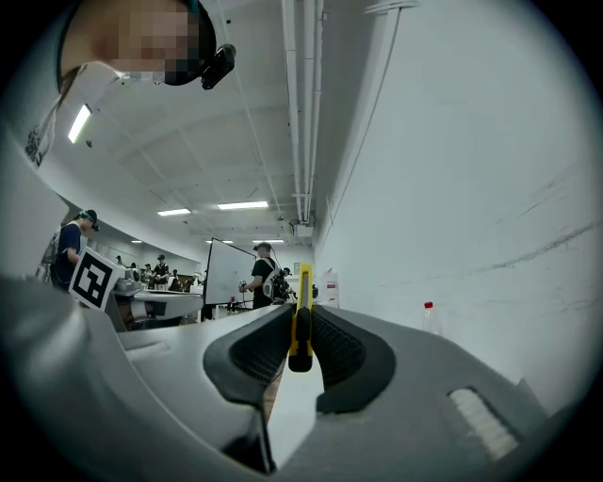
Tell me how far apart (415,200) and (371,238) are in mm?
502

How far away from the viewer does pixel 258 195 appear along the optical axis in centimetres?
371.1

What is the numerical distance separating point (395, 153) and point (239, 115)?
2533 mm

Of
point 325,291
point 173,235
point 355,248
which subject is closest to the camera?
point 355,248

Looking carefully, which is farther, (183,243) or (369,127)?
(183,243)

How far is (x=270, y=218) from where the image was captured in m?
4.784

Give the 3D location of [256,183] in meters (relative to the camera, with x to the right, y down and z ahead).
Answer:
(-1.111, -1.342, 3.321)

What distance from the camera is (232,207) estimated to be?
3.003 meters

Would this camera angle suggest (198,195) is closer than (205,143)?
No

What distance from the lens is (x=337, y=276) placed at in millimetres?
2075

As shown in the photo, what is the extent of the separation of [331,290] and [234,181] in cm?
326.9

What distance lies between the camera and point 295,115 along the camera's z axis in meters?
1.232

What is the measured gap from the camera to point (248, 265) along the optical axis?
250.6cm

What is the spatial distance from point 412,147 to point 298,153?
5.029ft

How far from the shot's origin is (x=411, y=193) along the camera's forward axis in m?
0.560

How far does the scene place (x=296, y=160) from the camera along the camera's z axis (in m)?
1.840

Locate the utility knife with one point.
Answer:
[302,316]

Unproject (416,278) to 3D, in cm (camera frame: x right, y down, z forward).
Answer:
(52.8, 18.9, 53.1)
